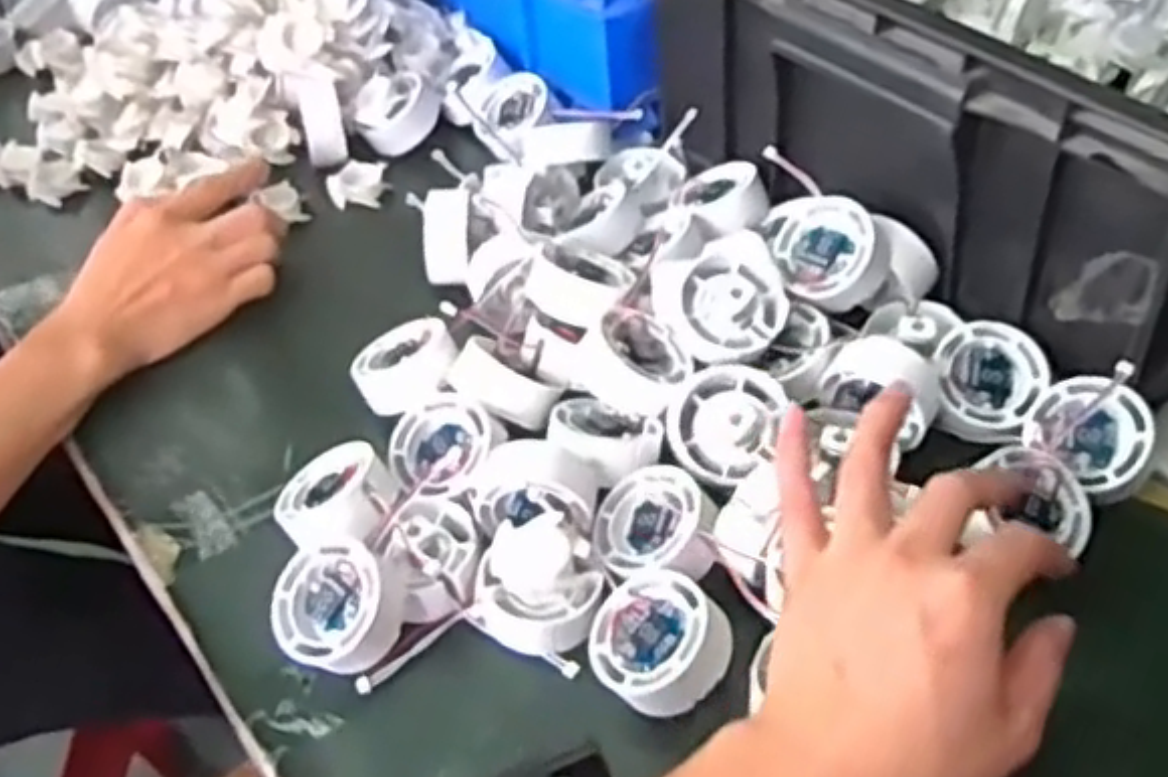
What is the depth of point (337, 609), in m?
0.52
